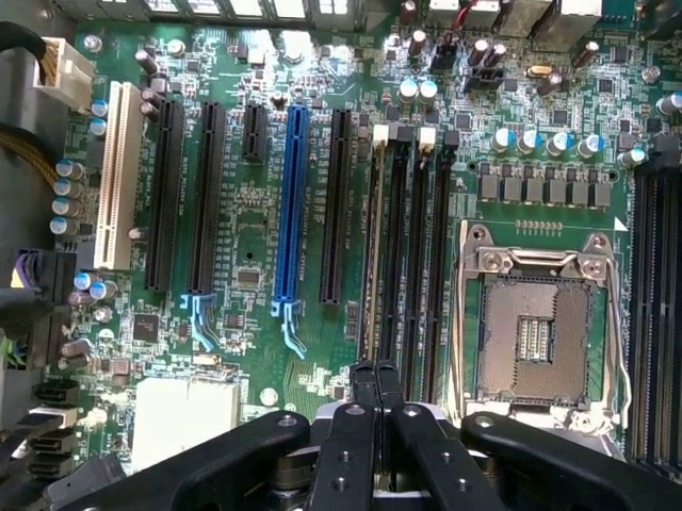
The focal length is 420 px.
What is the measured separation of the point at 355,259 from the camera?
0.198 m

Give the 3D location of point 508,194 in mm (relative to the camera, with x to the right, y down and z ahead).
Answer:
(77, -30, 191)

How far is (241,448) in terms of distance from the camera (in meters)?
0.090

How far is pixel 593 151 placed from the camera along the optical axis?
190 millimetres

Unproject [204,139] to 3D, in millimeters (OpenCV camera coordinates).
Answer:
(-63, -56, 193)

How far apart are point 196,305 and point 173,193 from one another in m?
0.056

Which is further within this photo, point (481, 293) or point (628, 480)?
point (481, 293)

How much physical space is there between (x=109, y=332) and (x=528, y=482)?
0.615 feet

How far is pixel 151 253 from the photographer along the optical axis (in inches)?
7.52

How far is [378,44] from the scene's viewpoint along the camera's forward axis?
20.3 centimetres

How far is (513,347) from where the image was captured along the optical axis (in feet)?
0.631

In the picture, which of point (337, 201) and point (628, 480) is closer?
point (628, 480)

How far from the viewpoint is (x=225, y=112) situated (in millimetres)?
201

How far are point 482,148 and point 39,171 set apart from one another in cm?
21.0

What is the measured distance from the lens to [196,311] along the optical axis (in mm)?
184

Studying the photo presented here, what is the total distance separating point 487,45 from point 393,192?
78mm

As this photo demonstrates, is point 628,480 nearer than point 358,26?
Yes

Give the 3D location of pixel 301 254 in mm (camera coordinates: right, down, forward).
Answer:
(-18, -3, 199)

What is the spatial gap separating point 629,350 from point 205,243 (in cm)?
20.3

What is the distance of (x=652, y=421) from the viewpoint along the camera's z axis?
18.8 centimetres

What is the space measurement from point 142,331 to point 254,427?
0.124 m
